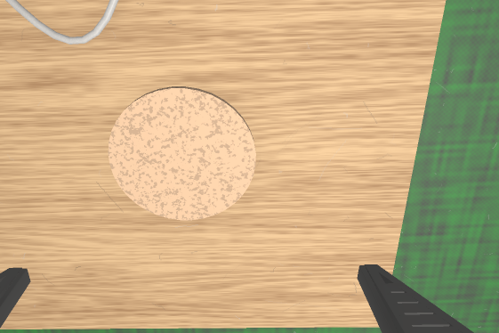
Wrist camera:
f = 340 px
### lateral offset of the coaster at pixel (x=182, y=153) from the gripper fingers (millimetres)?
left by 18 millimetres

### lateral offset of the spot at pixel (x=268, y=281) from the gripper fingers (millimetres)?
right by 44 millimetres

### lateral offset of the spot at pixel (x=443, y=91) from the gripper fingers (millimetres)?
right by 147 millimetres

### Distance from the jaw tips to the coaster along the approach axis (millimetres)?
about 116 millimetres

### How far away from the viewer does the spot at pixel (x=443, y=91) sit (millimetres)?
about 212 millimetres

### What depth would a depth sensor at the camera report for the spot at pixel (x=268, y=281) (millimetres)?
about 267 millimetres

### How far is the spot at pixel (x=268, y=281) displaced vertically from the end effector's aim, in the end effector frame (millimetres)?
down by 131 millimetres

